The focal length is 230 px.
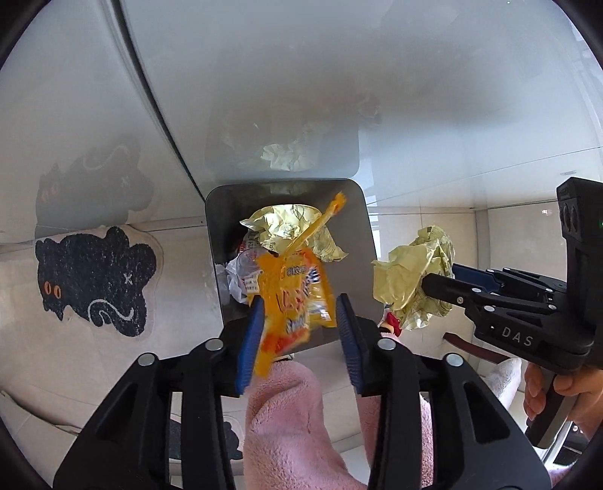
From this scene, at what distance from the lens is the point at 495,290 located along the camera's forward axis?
13.8cm

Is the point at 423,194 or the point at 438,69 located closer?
the point at 438,69

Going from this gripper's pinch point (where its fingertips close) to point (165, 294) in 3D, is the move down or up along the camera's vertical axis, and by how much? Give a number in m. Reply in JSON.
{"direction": "down", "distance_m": 0.105}

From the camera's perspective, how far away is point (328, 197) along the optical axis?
32.5cm

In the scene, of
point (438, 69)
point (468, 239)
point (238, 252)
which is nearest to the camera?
point (438, 69)

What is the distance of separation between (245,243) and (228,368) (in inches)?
11.11

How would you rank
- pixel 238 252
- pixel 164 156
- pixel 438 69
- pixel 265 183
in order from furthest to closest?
pixel 238 252 → pixel 265 183 → pixel 164 156 → pixel 438 69

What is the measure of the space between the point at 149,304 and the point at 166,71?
2.081 ft

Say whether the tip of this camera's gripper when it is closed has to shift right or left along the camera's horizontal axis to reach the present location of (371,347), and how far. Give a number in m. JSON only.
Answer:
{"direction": "right", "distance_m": 0.026}

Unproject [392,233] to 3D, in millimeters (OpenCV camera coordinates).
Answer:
(310, -33, 753)

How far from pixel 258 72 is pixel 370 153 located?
0.150 metres

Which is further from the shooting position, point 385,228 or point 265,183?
point 385,228

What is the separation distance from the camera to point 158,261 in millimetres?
537

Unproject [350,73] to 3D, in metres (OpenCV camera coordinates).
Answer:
(0.023, -0.079, 0.085)

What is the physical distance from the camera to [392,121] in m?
0.136

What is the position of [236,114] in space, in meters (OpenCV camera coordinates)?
(-0.038, -0.075, 0.117)

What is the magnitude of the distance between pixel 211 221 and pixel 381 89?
0.213m

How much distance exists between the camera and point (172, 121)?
4.20 inches

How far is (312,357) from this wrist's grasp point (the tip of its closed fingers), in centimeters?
63.0

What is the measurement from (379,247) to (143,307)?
74.9cm

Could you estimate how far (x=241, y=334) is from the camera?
0.085m

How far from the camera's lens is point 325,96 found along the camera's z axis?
0.106 m

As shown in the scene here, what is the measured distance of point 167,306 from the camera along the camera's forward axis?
0.542m

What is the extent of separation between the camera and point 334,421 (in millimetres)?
699

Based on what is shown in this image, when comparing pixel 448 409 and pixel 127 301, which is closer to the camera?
pixel 448 409

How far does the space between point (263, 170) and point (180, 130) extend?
120 mm

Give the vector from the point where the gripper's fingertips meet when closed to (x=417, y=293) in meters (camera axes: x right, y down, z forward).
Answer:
(0.091, 0.005, 0.035)
